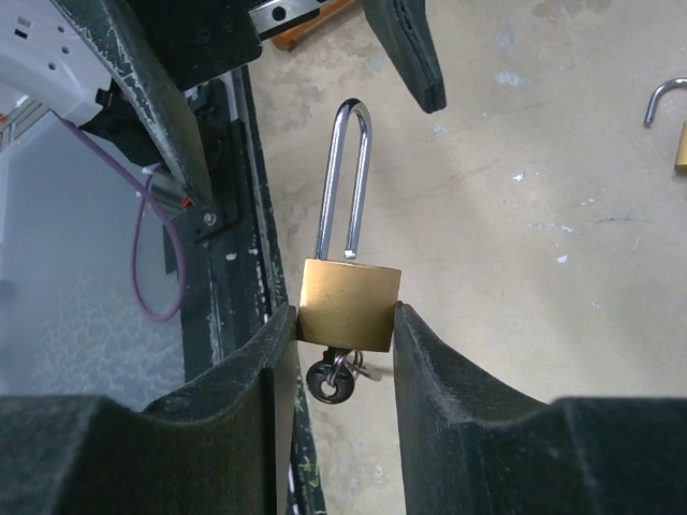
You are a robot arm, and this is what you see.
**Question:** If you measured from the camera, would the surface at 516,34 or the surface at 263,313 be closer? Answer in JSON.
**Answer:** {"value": "surface at 516,34"}

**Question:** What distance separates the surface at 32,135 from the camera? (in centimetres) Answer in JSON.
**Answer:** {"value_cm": 81.4}

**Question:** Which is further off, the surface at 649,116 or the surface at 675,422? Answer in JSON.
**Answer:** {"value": "surface at 649,116"}

